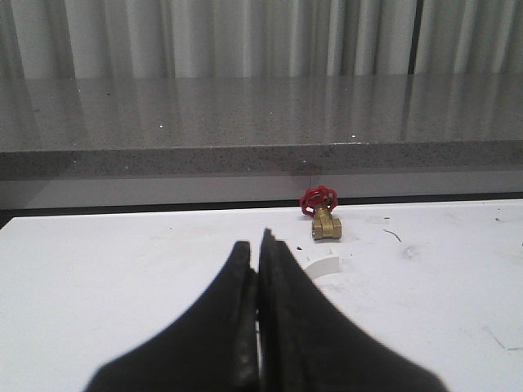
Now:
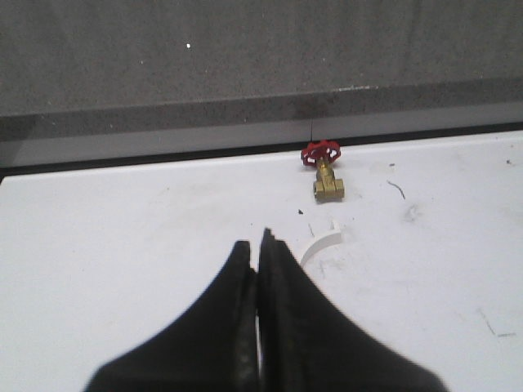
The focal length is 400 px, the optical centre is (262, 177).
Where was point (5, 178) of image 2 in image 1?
[18, 217]
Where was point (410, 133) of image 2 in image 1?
[402, 197]
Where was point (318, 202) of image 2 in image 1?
[316, 242]
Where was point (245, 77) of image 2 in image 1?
[251, 137]
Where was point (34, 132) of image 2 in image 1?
[54, 170]
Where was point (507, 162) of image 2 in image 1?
[496, 219]
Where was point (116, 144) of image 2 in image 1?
[127, 189]
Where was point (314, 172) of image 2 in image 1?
[312, 219]
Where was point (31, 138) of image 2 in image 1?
[50, 176]
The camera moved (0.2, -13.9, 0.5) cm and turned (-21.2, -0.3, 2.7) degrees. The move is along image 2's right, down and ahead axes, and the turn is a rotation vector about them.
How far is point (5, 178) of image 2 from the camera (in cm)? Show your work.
Match in image 1: (18, 217)
Lens distortion: small
With the camera's turn undone = (18, 217) rotated by (21.2, 0.3, -2.7) degrees = (13, 78)
Disparity in y = 78 - 178 = -100 px
Pixels from centre = 78 - 177 = -99 px
Depth = (focal length × move down - pixels from centre × move ahead) / disparity = (400 × (-13.9) - (-99) × 0.5) / (-100) = (-5560 - (-49.5)) / (-100) = -5510.5 / (-100) = 55.1 cm
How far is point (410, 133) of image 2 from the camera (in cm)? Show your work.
Match in image 1: (402, 197)
Lens distortion: small
With the camera's turn undone = (402, 197) rotated by (21.2, 0.3, -2.7) degrees = (409, 37)
Disparity in y = 37 - 133 = -96 px
Pixels from centre = 37 - 177 = -140 px
Depth = (focal length × move down - pixels from centre × move ahead) / disparity = (400 × (-13.9) - (-140) × 0.5) / (-96) = (-5560 - (-70)) / (-96) = -5490 / (-96) = 57.2 cm
